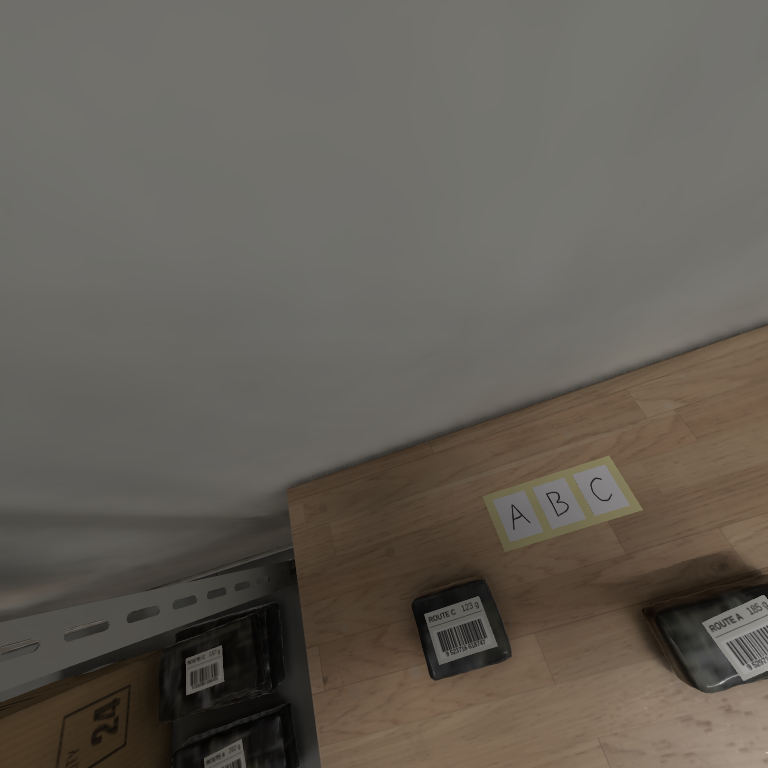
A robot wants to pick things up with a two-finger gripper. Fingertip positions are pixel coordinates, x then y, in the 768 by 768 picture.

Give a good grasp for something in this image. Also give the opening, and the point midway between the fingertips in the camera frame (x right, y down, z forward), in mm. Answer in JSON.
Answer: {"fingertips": [[435, 576], [459, 676]], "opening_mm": 89, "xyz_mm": [69, 261, 338]}

